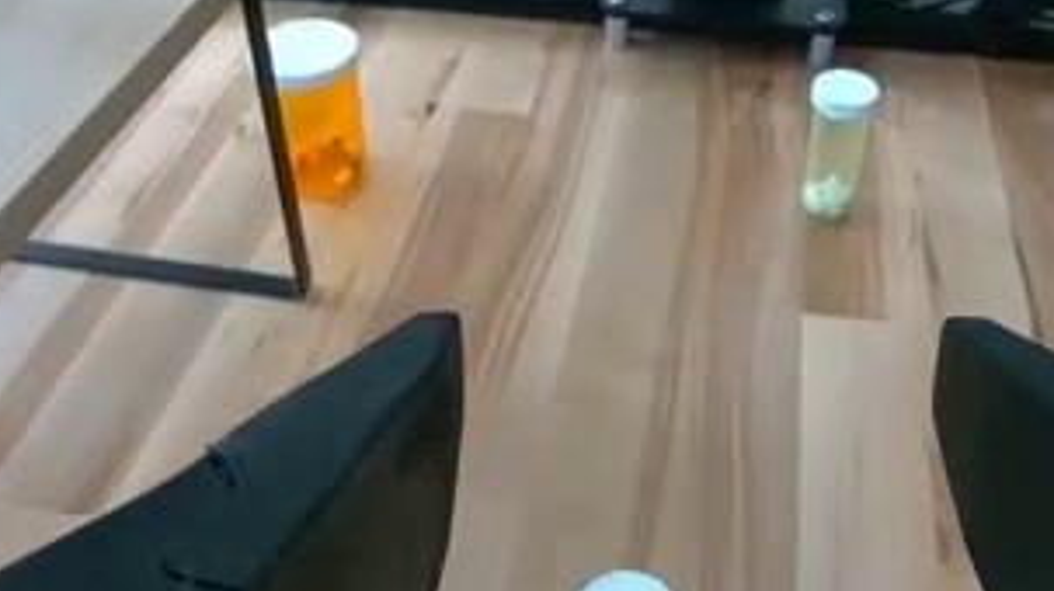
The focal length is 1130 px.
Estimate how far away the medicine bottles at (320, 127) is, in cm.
48.3
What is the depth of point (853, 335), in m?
0.425
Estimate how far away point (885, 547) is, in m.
0.353
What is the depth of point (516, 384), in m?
0.405
